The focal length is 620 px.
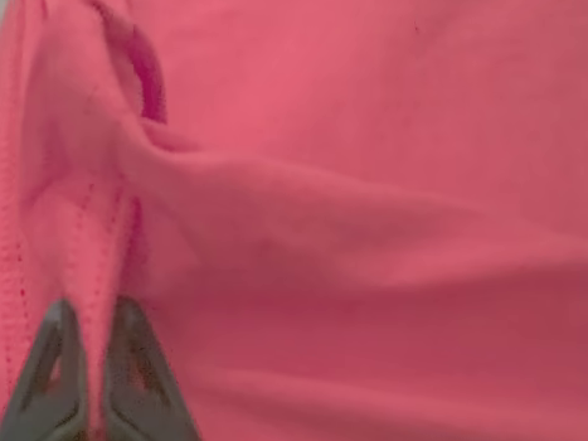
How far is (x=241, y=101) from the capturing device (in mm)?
165

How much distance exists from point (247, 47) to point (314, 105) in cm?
2.6

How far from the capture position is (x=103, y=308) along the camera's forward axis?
0.304ft

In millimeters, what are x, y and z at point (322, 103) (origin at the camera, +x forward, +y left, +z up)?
(172, -6, 30)

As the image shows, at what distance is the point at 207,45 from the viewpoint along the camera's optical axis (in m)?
0.174

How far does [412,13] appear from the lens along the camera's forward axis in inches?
8.05

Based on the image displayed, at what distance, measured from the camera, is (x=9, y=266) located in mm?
114

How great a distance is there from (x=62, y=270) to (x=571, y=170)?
0.143 metres

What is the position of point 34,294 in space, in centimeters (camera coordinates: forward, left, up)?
(10.9, 4.8, -1.4)

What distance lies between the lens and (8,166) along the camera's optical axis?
122mm

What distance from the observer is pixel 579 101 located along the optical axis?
209 mm

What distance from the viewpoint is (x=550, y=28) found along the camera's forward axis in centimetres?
22.5

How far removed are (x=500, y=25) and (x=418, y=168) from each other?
0.070 metres

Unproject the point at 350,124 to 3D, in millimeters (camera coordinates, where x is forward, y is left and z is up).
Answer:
(172, -13, 25)

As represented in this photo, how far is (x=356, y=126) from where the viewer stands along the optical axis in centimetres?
17.3
